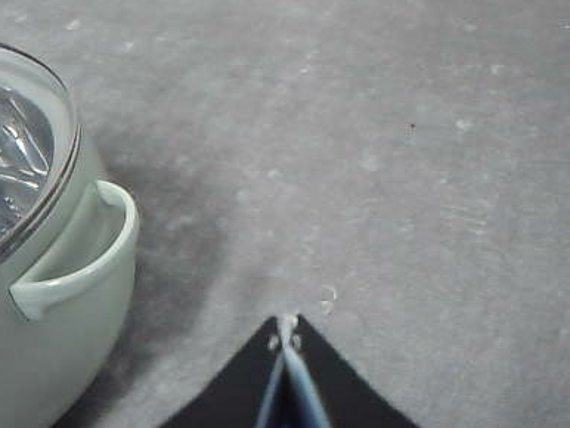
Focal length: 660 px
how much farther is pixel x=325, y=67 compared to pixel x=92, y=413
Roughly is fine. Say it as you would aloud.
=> twenty-two centimetres
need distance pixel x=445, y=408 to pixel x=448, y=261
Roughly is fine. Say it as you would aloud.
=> ten centimetres
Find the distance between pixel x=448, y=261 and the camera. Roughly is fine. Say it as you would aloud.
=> forty-three centimetres
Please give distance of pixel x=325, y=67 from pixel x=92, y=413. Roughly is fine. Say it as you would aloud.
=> thirty-six centimetres
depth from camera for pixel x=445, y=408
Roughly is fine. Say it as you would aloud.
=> thirty-six centimetres
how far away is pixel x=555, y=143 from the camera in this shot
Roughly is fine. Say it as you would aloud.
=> fifty centimetres
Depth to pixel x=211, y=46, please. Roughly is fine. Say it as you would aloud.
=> sixty-three centimetres
